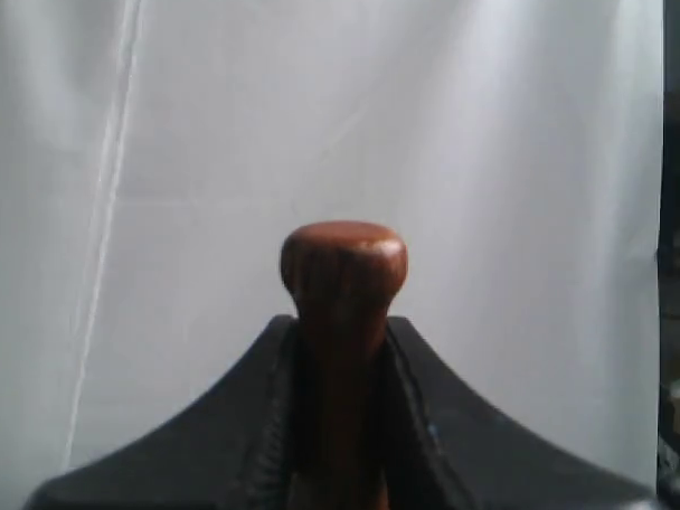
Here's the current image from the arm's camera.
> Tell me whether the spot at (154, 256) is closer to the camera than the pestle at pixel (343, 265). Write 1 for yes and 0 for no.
0
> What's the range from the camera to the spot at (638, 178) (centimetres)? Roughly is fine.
60 cm
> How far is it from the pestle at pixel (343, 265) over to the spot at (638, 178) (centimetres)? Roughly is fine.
60 cm
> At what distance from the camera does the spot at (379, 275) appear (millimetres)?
103 mm
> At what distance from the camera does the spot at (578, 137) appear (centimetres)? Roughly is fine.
61 cm
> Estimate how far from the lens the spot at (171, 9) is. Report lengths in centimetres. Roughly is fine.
62 cm
